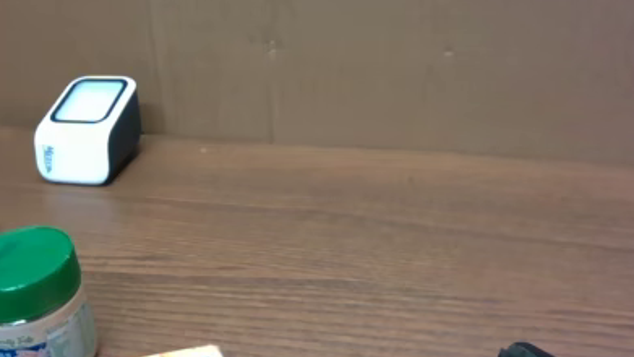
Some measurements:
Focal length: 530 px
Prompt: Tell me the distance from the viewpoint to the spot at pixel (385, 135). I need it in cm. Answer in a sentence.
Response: The depth of the spot at pixel (385, 135) is 62.8 cm.

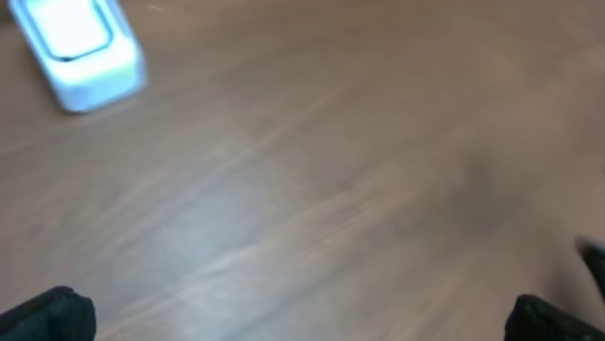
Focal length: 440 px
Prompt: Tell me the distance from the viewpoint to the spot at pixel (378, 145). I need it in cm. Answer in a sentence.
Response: The depth of the spot at pixel (378, 145) is 58.6 cm.

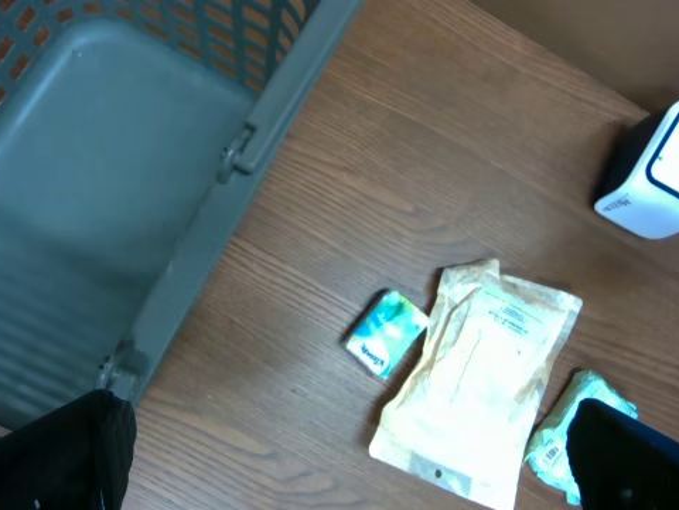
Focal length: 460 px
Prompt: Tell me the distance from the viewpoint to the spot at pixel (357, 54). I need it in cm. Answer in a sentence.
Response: The depth of the spot at pixel (357, 54) is 50.5 cm.

